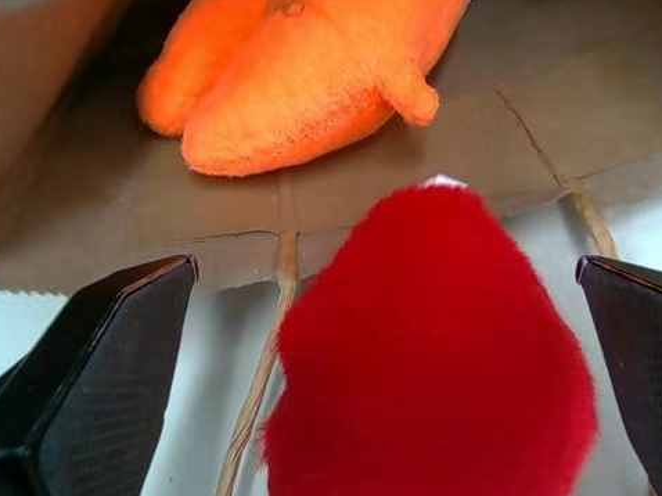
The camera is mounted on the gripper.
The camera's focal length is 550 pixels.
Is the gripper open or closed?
The gripper is open.
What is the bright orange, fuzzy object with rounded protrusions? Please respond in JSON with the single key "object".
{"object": "plush toy"}
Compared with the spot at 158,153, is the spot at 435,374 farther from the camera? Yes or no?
No
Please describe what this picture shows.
The picture shows a close view of a fuzzy red object between two dark gripper fingers, with an orange plush toy lying on a brown, cardboard-like surface with twisted paper-like handles.
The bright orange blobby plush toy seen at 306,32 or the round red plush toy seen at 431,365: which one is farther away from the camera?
The bright orange blobby plush toy
